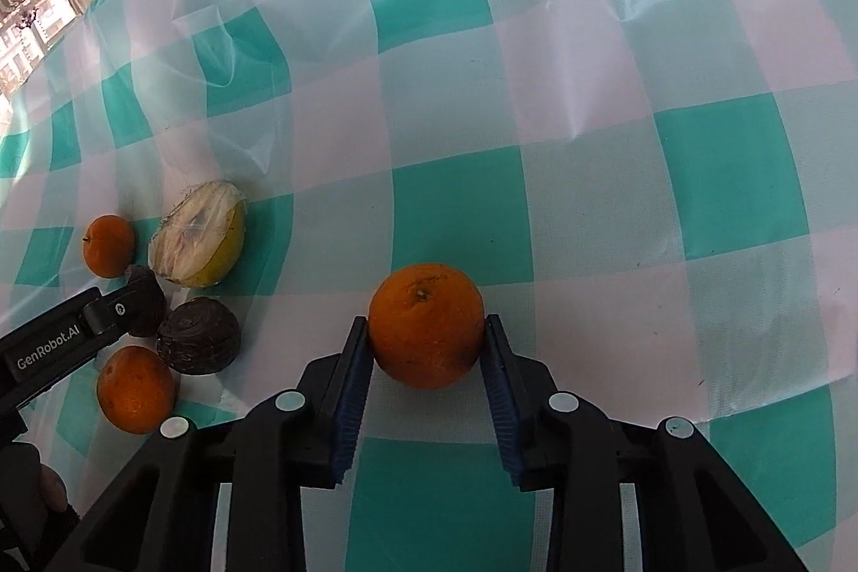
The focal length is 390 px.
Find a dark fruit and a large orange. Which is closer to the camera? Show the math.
Dark fruit: pixel (200, 334), depth: about 13.1 cm
Large orange: pixel (424, 315), depth: about 10.4 cm
Depths: 10.4 < 13.1
Closer to the camera: large orange
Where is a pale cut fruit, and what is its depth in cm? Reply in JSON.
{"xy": [196, 243], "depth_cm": 16.4}
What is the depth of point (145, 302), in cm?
15.6
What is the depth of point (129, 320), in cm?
14.9
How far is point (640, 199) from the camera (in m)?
0.126
